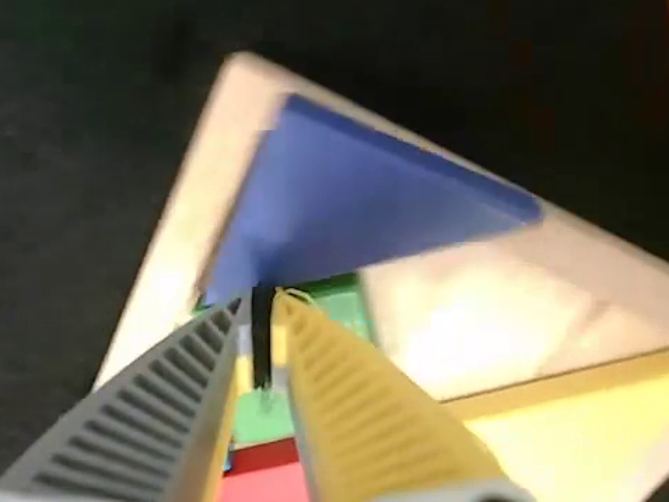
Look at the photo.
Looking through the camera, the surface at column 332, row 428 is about 93 mm away.
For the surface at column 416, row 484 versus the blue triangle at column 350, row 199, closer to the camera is the surface at column 416, row 484.
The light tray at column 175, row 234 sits 119 mm from the camera.
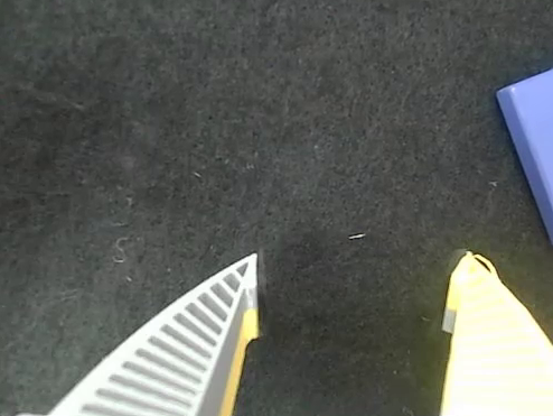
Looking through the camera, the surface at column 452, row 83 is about 143 mm away.
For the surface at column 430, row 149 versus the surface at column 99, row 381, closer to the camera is the surface at column 99, row 381.
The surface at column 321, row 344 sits 142 mm from the camera.
